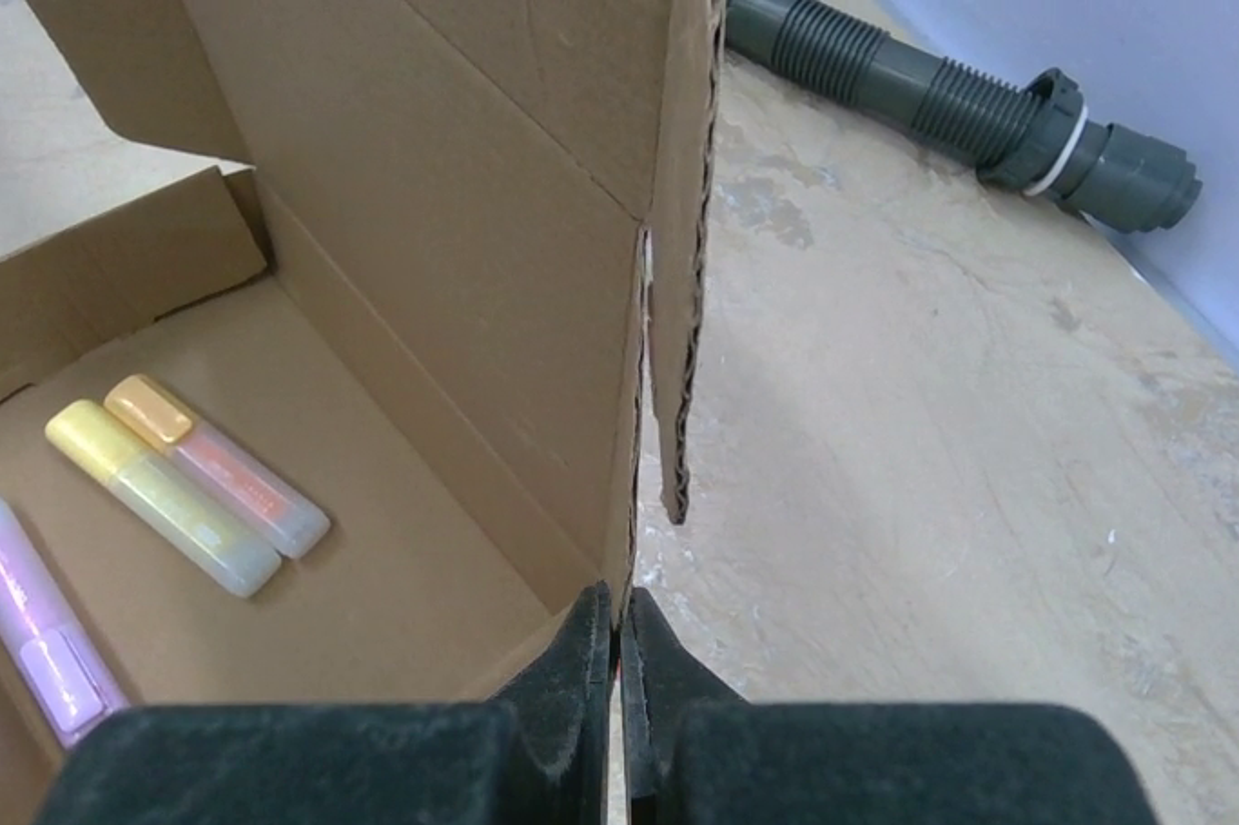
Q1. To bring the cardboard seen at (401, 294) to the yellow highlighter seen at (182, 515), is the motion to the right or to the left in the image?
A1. left

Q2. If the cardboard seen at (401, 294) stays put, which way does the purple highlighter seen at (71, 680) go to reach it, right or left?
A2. right

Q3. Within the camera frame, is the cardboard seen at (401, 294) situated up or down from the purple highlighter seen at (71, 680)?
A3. up

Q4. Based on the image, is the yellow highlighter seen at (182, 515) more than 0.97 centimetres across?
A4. yes

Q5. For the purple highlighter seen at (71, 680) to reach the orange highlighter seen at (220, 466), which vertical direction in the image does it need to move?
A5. up

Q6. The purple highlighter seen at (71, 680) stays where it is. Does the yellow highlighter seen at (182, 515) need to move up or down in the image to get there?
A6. down

